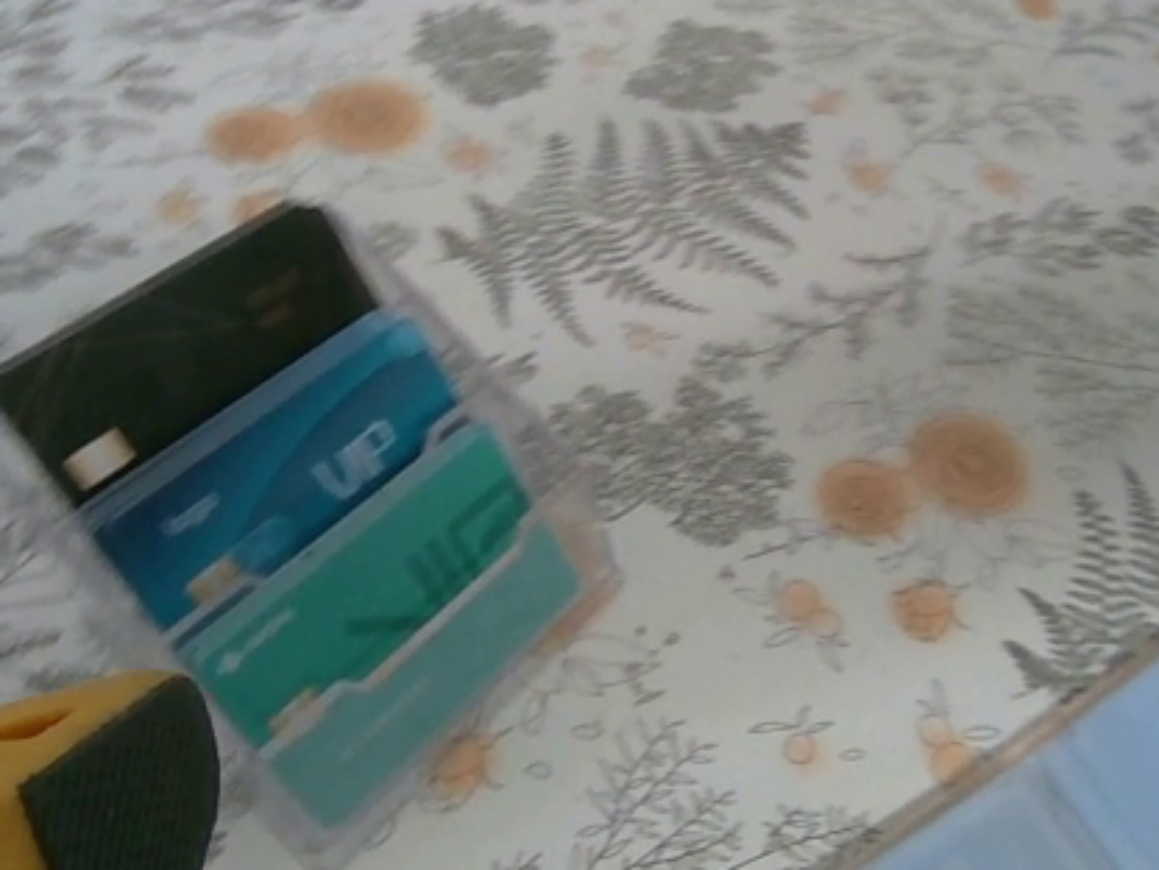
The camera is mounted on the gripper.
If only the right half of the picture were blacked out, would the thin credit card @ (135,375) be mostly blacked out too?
no
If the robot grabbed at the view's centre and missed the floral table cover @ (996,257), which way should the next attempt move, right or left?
right
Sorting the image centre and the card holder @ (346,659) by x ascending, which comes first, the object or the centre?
the object
